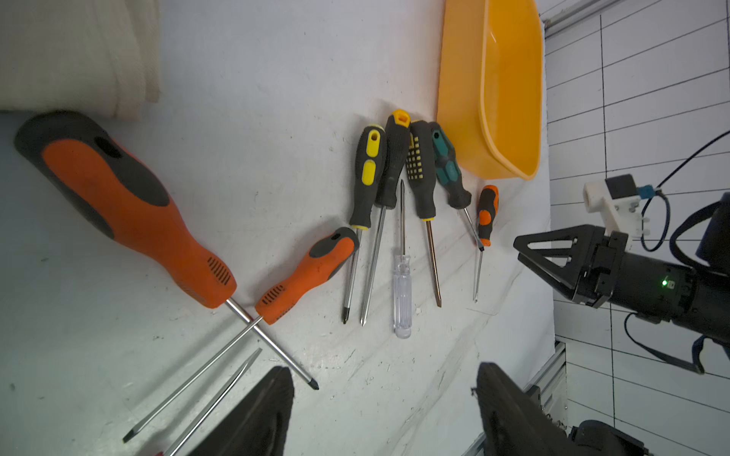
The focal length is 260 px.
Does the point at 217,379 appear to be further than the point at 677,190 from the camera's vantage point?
No

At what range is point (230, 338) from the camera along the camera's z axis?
0.160 meters

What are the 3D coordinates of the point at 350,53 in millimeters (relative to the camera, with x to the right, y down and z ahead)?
(-22, -144, 225)

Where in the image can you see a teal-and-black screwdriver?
[447,166]

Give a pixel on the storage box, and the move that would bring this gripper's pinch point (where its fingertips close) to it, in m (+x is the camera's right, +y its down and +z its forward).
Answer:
(461,98), offset (0.093, -0.183, 0.182)

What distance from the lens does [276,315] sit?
0.163m

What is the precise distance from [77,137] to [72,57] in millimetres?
28

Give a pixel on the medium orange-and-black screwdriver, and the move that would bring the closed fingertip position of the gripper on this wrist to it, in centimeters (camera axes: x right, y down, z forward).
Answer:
(312, 272), offset (-4.3, -2.2, 8.0)

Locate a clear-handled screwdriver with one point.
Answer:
(401, 292)

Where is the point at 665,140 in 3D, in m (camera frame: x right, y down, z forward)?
(0.557, -0.160, 0.490)

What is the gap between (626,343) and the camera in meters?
0.540

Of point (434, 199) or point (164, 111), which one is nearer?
point (164, 111)

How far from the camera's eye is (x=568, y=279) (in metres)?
0.267

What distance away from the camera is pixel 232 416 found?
6.4cm

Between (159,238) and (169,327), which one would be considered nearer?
(159,238)

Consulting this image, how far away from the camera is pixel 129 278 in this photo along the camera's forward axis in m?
0.130

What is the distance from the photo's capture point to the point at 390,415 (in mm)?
249

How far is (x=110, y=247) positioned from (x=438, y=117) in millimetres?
299

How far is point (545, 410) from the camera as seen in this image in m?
0.532

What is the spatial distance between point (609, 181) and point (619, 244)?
7.5cm

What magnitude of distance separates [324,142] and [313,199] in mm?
45

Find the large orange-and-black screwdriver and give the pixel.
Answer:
(126, 205)
